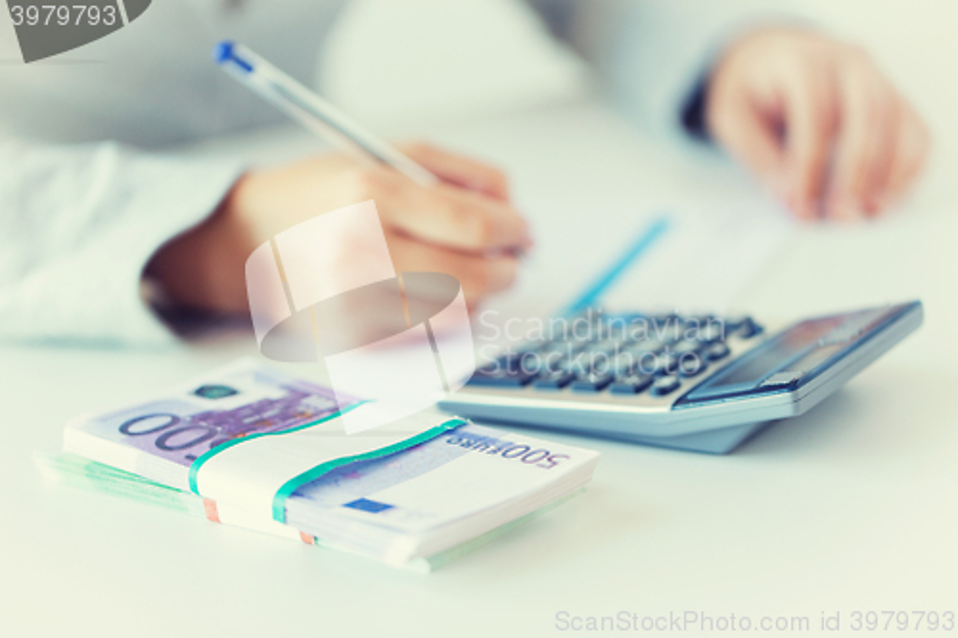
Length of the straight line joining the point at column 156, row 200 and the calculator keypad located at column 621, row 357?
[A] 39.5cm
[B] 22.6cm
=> [B] 22.6cm
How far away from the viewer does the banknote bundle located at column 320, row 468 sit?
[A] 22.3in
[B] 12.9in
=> [B] 12.9in
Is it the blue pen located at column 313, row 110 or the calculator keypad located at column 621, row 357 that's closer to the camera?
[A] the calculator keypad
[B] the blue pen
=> [A] the calculator keypad
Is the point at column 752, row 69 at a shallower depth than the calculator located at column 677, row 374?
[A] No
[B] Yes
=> [A] No
